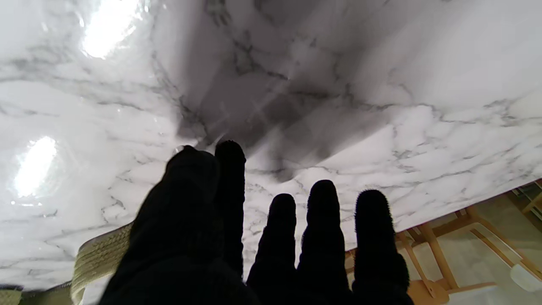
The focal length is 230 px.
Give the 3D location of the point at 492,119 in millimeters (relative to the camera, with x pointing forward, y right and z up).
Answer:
(169, 168, 32)

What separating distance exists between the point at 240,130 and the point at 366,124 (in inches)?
3.11

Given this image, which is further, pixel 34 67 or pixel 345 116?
pixel 345 116

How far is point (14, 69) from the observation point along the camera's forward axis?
0.08m

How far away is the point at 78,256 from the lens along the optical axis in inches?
7.57

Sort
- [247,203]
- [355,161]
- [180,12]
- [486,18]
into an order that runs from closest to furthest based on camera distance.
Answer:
[180,12] < [486,18] < [355,161] < [247,203]

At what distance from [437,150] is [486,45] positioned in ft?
0.33

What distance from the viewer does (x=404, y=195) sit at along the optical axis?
10.47 inches

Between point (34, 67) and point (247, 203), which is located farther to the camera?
point (247, 203)

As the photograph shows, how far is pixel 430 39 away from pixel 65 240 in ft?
0.92

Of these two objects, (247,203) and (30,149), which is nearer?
(30,149)

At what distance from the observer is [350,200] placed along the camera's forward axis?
0.25 metres

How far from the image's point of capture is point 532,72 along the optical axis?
0.14 meters

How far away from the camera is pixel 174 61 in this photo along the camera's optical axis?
0.09 m

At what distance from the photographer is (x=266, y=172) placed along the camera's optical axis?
0.545ft

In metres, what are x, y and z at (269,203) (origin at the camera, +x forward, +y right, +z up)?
(0.211, 0.004, -0.038)

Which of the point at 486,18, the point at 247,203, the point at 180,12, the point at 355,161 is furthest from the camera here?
the point at 247,203

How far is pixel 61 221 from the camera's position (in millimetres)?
164

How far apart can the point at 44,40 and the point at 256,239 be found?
0.860ft

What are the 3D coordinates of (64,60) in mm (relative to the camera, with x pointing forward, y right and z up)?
(79, -70, 35)

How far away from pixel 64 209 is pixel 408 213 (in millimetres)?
389

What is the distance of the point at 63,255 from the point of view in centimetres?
21.1

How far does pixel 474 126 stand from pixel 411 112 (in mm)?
73
